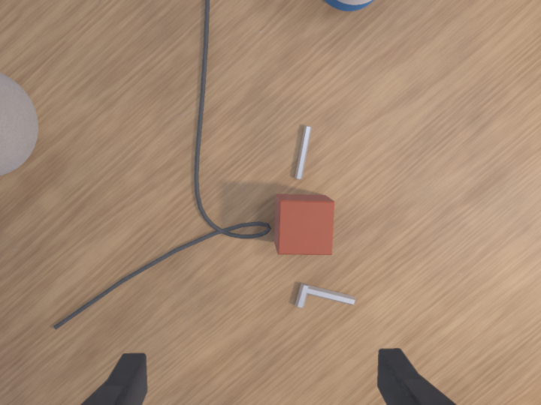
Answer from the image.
Estimate how far from the lens the block at (303,224) is.

Roughly 28.2 cm.

What's the distance from my viewpoint to pixel (160,194)?

30.9 cm from the camera.

Let me know the depth of the hex key at (321,294).

I'd say 32.0 cm.

What's the straight distance from the block at (303,224) over to the hex key at (321,294)?

approx 6.5 cm

What's the spatial distance between pixel (482,254) and pixel (288,163)?

Somewhere around 15.7 cm.

